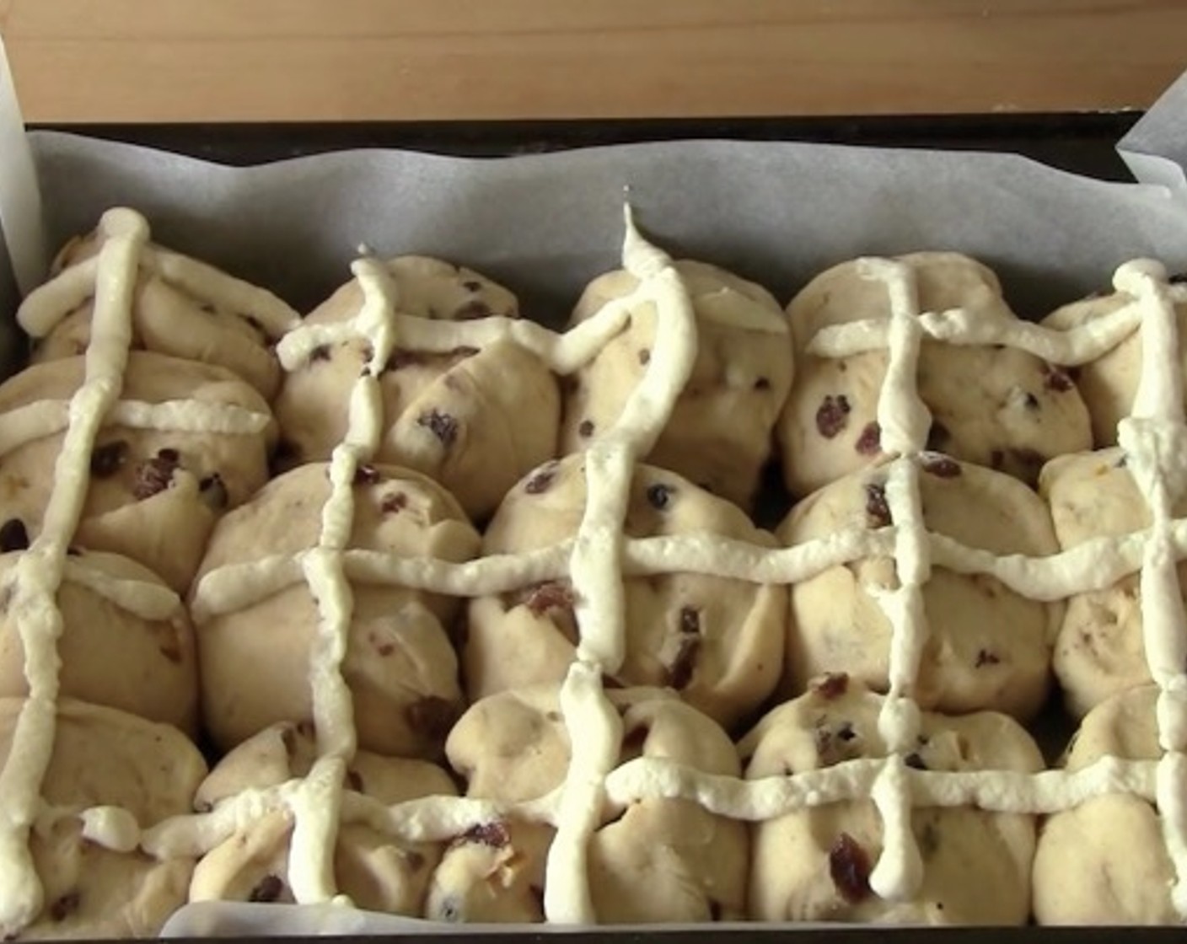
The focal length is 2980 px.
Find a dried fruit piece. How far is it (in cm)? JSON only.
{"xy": [850, 868], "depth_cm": 54.1}
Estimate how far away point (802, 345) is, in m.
0.641
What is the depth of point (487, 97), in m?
0.728
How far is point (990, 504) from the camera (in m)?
0.603
